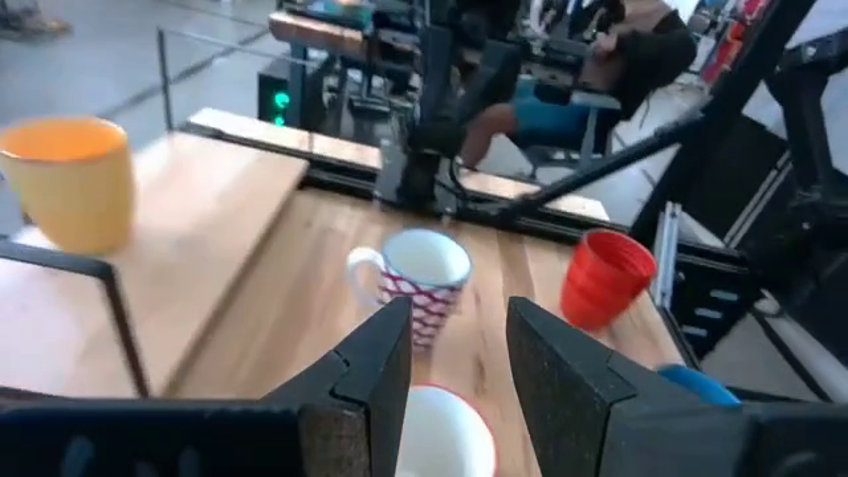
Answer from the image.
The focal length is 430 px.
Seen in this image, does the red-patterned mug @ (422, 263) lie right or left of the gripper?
Left.
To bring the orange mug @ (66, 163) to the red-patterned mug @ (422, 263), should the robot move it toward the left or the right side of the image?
Right.
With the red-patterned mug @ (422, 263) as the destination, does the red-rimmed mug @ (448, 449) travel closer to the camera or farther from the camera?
Farther.
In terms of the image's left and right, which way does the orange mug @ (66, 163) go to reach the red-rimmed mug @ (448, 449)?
Right.
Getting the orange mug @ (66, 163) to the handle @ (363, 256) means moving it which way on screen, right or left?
Right.
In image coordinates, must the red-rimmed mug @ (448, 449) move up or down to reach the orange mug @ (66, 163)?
Up.
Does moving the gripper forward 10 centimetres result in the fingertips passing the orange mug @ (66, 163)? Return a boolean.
False
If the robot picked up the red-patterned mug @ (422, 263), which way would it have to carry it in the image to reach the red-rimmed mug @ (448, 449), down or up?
Down.
